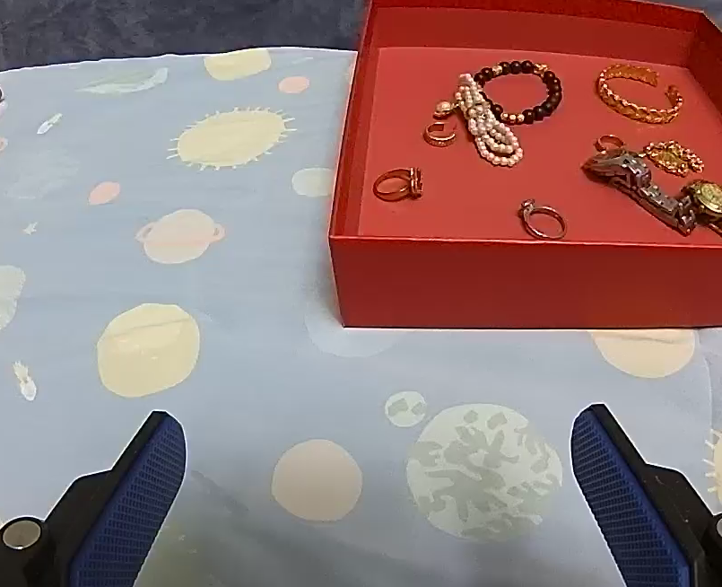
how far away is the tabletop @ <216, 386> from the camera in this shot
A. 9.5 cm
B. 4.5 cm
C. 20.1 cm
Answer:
C.
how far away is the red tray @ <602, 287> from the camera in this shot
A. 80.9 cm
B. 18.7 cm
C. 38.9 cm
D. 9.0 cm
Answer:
B.
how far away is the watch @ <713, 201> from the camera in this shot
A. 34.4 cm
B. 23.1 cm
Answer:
B.
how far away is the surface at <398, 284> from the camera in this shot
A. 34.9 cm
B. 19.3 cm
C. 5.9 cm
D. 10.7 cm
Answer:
B.
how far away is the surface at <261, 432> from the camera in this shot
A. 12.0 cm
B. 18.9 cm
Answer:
B.
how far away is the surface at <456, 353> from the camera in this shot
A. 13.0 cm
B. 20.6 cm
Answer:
B.
